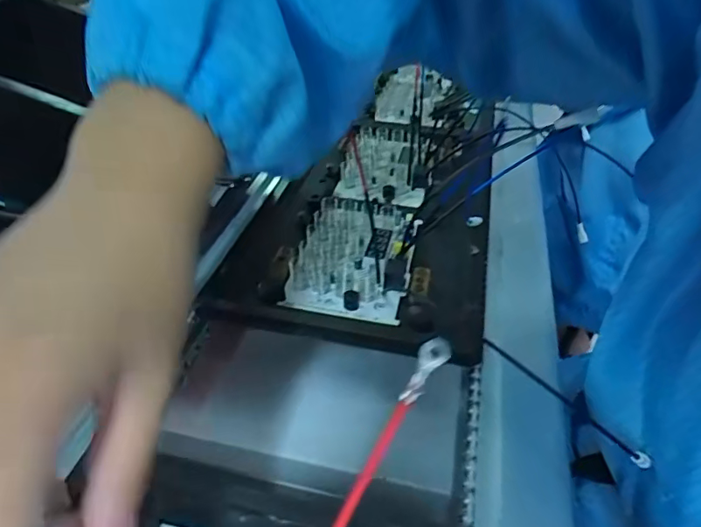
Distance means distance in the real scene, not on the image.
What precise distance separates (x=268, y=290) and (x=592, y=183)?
555mm

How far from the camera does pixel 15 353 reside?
123 mm

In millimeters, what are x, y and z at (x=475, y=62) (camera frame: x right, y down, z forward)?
(71, -113, 288)

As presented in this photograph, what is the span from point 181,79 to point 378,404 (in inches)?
12.30

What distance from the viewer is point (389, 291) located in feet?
1.259

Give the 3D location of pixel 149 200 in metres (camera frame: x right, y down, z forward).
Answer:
(-0.070, -0.022, 0.176)

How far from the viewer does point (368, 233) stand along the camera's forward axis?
43.5cm

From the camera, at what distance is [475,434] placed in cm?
29.5

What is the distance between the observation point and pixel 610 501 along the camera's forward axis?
1.147 ft

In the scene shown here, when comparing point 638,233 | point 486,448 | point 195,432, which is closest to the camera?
point 486,448

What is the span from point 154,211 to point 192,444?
0.954ft

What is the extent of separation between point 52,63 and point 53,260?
0.357 meters

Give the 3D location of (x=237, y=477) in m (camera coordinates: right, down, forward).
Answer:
(-0.095, 0.180, 0.429)

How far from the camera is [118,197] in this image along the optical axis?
17.3 cm

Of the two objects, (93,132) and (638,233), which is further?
(638,233)

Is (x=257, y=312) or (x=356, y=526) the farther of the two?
(x=257, y=312)

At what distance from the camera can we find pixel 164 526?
9.82 inches

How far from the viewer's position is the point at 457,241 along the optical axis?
427mm

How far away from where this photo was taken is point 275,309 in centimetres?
36.6

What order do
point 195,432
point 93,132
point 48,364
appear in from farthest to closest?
point 195,432
point 93,132
point 48,364

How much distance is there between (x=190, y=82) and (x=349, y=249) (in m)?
0.267

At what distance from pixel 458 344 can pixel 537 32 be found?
189 mm

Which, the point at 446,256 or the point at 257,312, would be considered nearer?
the point at 257,312
